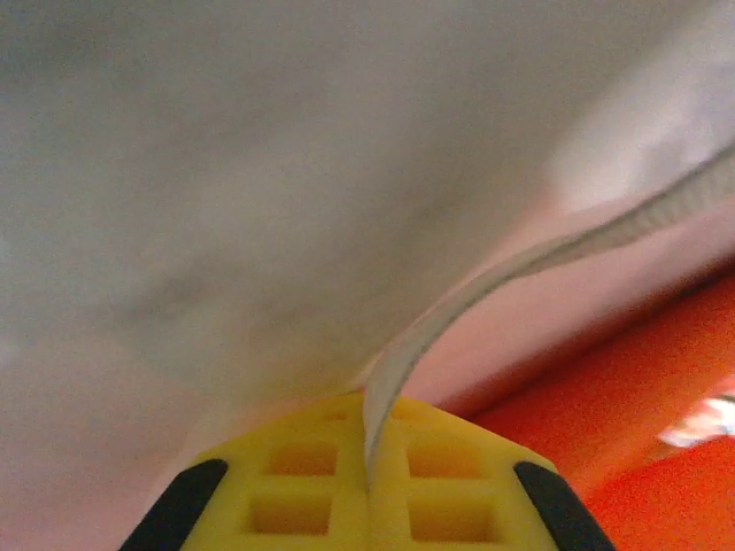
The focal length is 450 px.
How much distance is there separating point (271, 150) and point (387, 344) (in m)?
0.044

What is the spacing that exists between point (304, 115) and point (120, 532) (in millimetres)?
101

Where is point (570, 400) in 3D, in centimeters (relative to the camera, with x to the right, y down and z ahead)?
(5.6, 3.5, 12.3)

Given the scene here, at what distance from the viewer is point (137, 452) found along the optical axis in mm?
63

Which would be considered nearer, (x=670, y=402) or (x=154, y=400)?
(x=154, y=400)

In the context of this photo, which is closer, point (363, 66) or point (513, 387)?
point (363, 66)

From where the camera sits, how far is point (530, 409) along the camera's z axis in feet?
0.413

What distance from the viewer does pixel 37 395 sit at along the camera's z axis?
4.2cm

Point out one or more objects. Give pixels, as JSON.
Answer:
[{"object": "cream ribbon", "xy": [540, 258]}]

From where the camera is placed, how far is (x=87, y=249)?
3.1 centimetres

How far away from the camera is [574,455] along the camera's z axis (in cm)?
10.5

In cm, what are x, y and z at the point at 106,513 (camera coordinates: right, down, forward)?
(-4.6, 4.3, 7.9)

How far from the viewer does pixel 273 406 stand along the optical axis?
0.239ft

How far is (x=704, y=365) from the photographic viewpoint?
0.114m

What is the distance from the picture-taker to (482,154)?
4.3 centimetres

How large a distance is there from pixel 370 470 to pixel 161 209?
46 mm

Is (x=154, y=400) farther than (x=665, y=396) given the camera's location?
No

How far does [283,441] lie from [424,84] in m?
0.057
